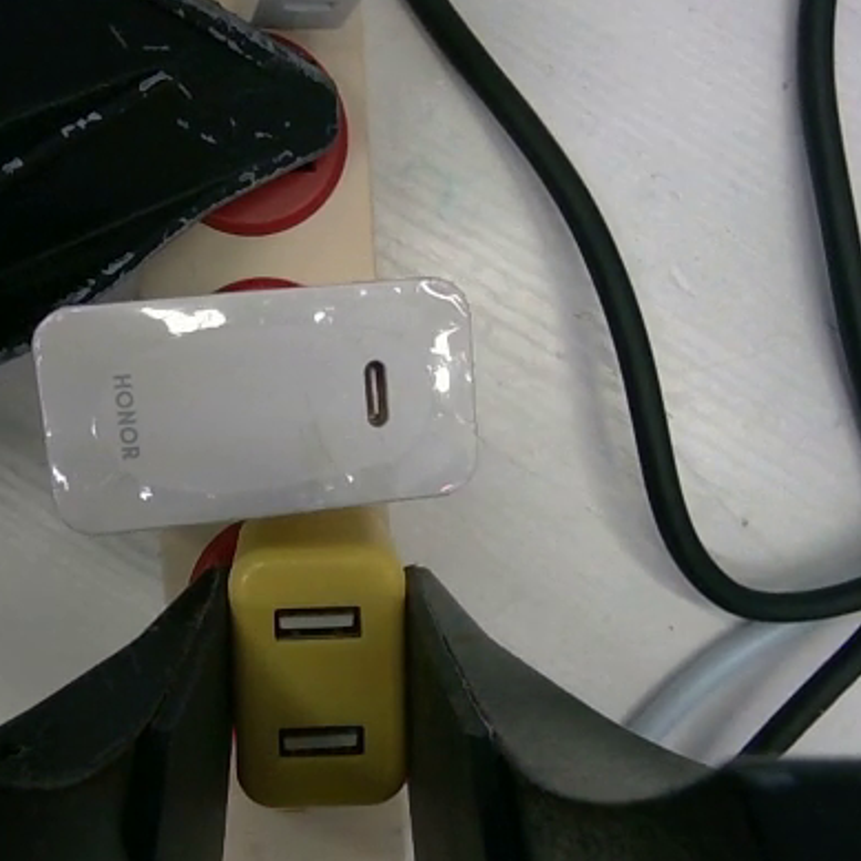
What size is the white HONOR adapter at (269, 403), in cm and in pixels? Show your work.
Real span ~ 5.5 cm
Edge pixels: (45, 424), (473, 385)
Apparent span = sqrt((473 - 45)**2 + (424 - 385)**2) = 430 px
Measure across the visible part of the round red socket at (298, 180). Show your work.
Real span ~ 2.8 cm
Edge pixels: (237, 235), (349, 135)
Apparent span = sqrt((349 - 237)**2 + (235 - 135)**2) = 150 px
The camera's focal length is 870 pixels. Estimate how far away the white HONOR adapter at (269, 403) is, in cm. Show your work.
Depth = focal length * real span / apparent span = 870 * 5.5 / 430 = 11.1 cm
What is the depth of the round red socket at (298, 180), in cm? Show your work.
Depth = focal length * real span / apparent span = 870 * 2.8 / 150 = 16.2 cm
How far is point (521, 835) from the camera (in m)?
0.061
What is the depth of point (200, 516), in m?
0.116
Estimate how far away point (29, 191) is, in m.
0.119
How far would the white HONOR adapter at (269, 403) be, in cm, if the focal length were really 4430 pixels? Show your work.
Depth = focal length * real span / apparent span = 4430 * 5.5 / 430 = 56.7 cm
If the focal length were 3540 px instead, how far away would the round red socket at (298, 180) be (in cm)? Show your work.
Depth = focal length * real span / apparent span = 3540 * 2.8 / 150 = 66.1 cm
